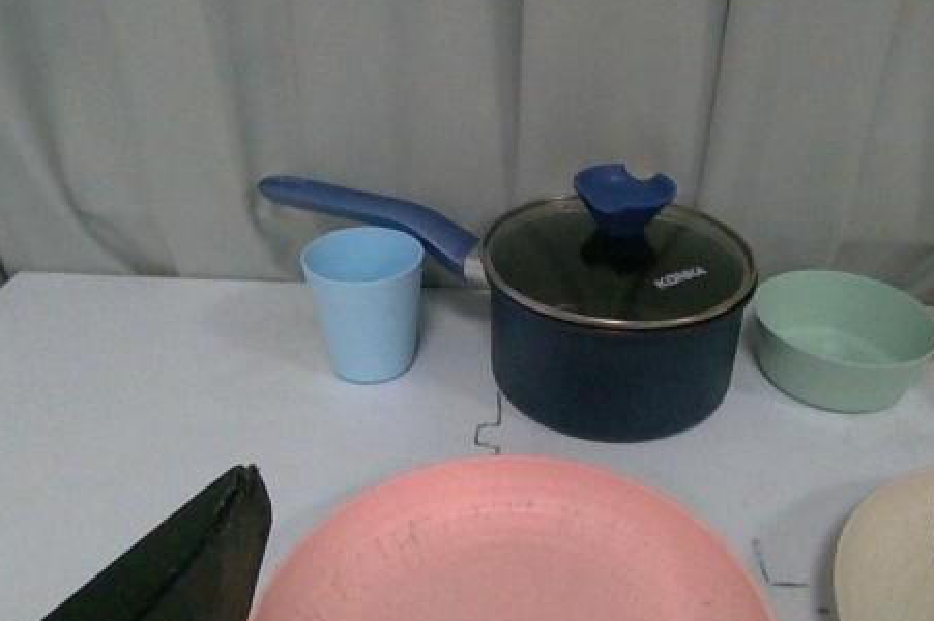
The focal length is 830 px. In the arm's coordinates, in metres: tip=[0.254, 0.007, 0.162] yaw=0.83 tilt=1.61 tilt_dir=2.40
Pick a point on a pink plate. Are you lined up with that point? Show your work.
Pink plate: at (500, 617)
Going straight down, the gripper lands: below the image
Error right in the image: about -0.004 m
Error up in the image: about 0.197 m
Image right, in the arm's axes = (cos(yaw), sin(yaw)) = (cos(0.83), sin(0.83)) = (0.675, 0.738)
Image up, in the arm's axes = (-sin(yaw), cos(yaw)) = (-0.738, 0.675)
Move = error right * image right + error up * image up = -0.004 * (0.675, 0.738) + 0.197 * (-0.738, 0.675) = (-0.148, 0.130) m
New position = tip + move = (0.254, 0.007) + (-0.148, 0.130) = (0.106, 0.137) m
Length of the move = sqrt((-0.148)^2 + 0.130^2) = 0.197 m
Lined up (within 0.02 m)? 0.197 >= 0.02, so no
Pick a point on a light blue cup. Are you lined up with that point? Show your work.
Light blue cup: at (371, 328)
Going straight down, the gripper lands: below the image
Error right in the image: about -0.087 m
Error up in the image: about 0.374 m
Image right, in the arm's axes = (cos(yaw), sin(yaw)) = (cos(0.83), sin(0.83)) = (0.675, 0.738)
Image up, in the arm's axes = (-sin(yaw), cos(yaw)) = (-0.738, 0.675)
Move = error right * image right + error up * image up = -0.087 * (0.675, 0.738) + 0.374 * (-0.738, 0.675) = (-0.335, 0.188) m
New position = tip + move = (0.254, 0.007) + (-0.335, 0.188) = (-0.081, 0.195) m
Length of the move = sqrt((-0.335)^2 + 0.188^2) = 0.384 m
Lined up (within 0.02 m)? 0.384 >= 0.02, so no
